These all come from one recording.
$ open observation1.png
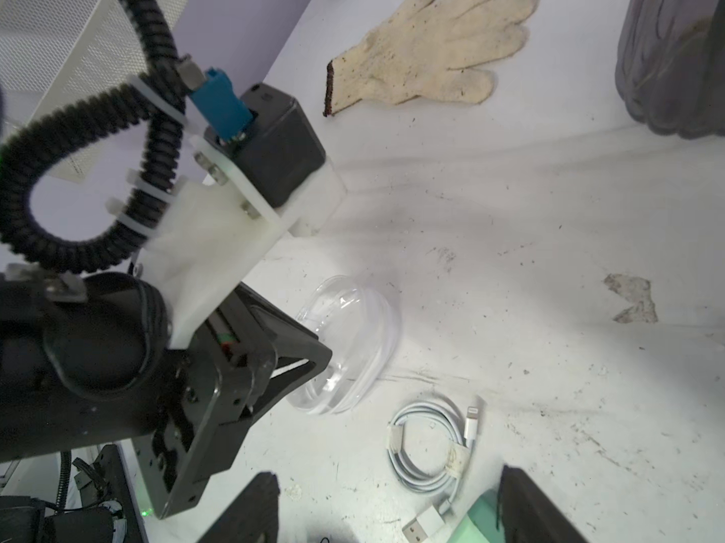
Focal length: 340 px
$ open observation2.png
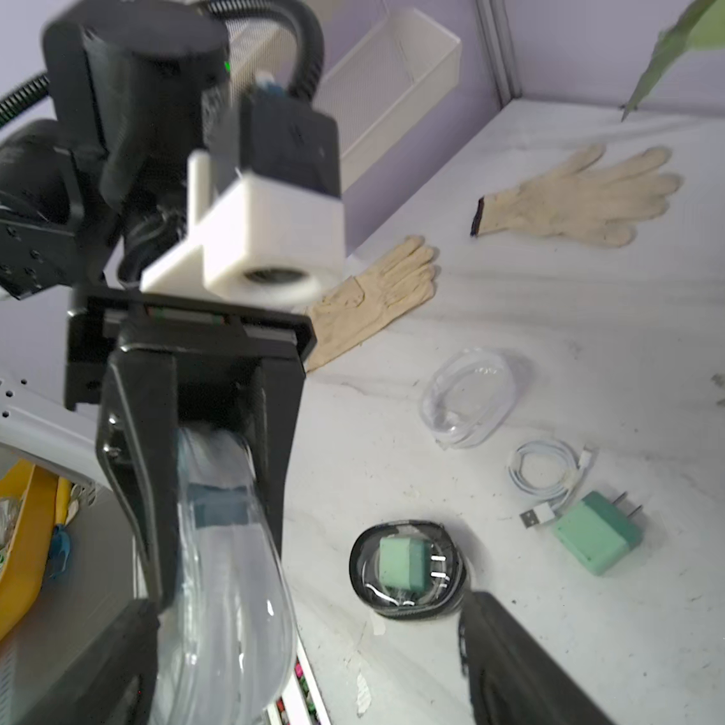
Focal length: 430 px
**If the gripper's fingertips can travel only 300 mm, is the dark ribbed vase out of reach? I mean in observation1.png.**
No.

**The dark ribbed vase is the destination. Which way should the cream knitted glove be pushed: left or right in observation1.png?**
Right.

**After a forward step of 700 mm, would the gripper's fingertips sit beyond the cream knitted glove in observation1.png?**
Yes.

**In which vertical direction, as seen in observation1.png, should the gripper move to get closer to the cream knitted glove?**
Up.

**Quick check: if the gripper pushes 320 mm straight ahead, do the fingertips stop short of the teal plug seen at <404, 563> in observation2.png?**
No.

